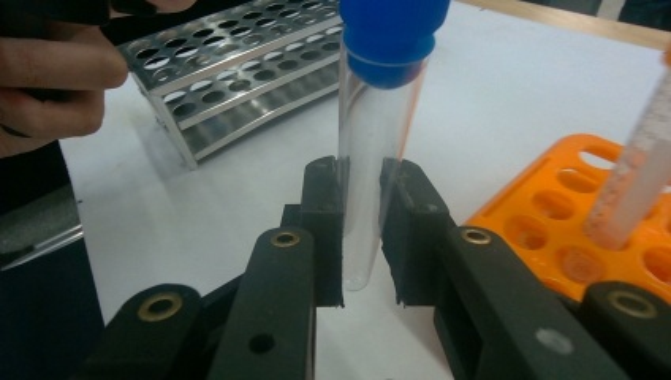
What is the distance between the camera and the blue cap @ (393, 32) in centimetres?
4.3 cm
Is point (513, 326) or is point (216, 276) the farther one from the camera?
point (216, 276)
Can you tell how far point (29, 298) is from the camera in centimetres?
24.8 cm
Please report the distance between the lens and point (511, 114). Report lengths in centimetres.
28.2 cm
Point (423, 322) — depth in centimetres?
17.4 cm
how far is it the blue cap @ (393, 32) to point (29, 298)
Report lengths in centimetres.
32.2 cm
